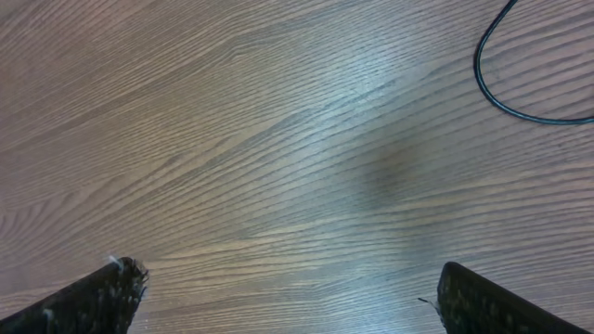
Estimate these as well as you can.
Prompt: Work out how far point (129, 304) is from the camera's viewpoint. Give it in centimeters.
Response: Around 8 cm

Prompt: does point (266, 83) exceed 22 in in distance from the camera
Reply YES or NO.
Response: NO

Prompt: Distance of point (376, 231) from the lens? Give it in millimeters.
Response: Around 322 mm

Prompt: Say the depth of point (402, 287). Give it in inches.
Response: Around 13 in

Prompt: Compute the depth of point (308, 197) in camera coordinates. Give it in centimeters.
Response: Around 34 cm

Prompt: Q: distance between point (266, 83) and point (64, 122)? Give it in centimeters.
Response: Around 30 cm

